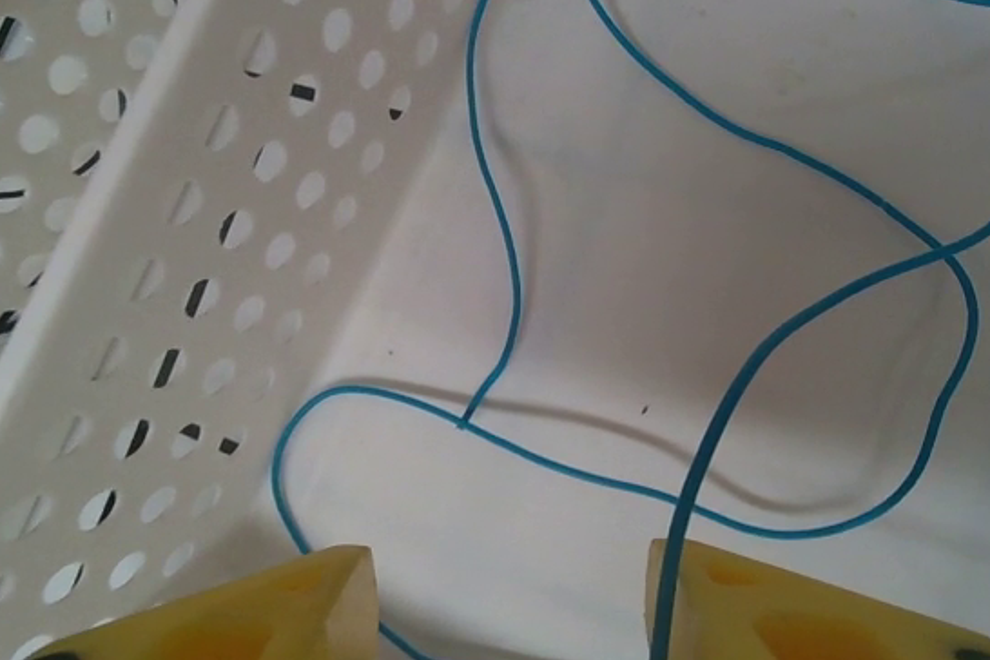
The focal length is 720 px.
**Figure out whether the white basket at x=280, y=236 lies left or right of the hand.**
left

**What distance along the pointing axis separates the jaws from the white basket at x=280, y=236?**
7.8 cm

